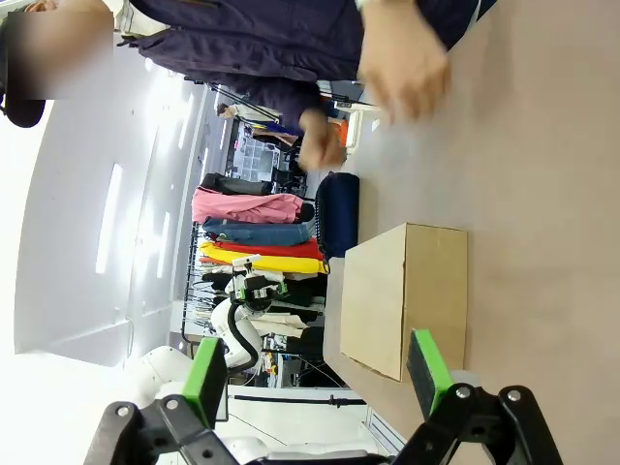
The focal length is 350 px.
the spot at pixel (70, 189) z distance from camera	233.3 centimetres.
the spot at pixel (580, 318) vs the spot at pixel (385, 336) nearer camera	The spot at pixel (580, 318).
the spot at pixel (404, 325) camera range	36.8 centimetres.
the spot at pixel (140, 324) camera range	447.6 centimetres.
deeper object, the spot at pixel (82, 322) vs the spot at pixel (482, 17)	The spot at pixel (82, 322).
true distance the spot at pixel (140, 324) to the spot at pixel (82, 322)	186.8 centimetres.
